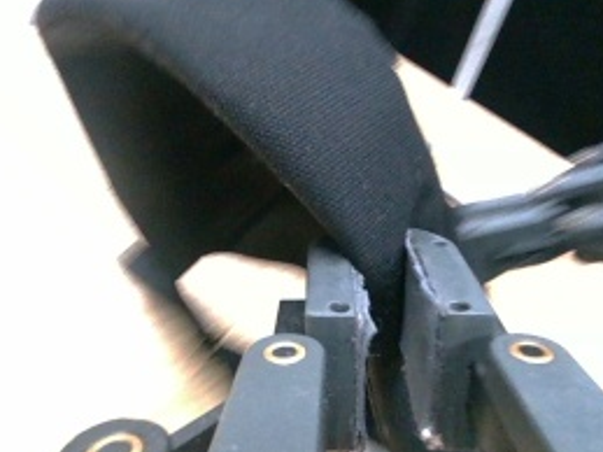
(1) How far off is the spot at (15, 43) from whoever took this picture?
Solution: It's about 17.2 inches away.
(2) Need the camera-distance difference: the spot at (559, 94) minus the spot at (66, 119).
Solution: Roughly 18.1 inches farther from the camera.
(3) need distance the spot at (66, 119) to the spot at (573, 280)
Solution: Roughly 15.4 inches.
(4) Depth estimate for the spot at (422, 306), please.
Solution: Maybe 3.3 inches.
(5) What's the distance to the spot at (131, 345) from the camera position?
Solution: I'd say 9.4 inches.
